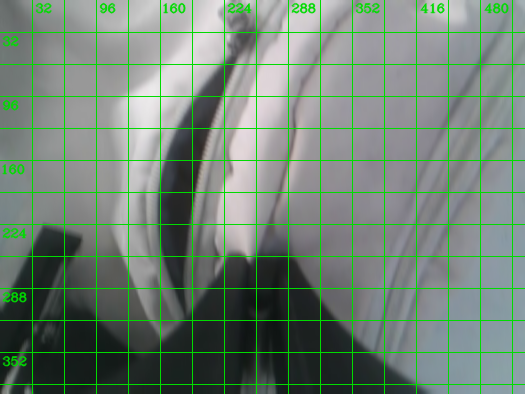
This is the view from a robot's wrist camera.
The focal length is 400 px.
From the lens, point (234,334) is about 77 millimetres away.
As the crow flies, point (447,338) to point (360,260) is 166 millimetres.
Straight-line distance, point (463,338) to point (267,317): 208 millimetres.
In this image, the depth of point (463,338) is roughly 252 millimetres.
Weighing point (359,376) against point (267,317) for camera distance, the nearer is point (359,376).
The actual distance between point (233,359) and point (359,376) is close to 21 millimetres.
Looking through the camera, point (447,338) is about 254 millimetres away.
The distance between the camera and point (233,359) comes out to 70 millimetres.
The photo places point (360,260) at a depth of 131 millimetres.
